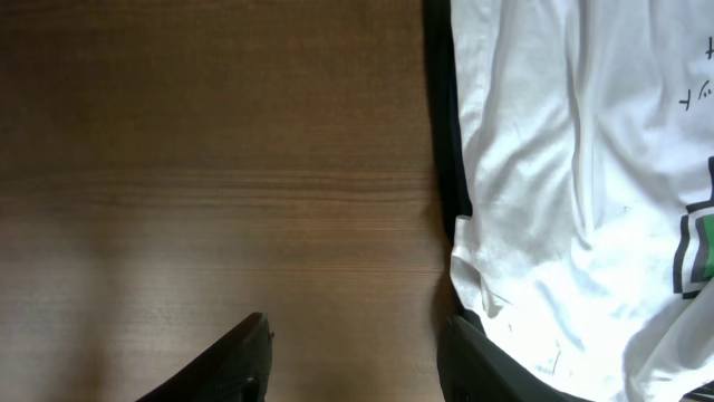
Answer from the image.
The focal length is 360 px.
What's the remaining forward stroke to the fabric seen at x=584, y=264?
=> 0.172 m.
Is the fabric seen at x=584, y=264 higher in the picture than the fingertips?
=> Yes.
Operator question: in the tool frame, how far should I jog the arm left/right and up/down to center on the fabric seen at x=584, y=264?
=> 0.184 m right, 0.096 m down.
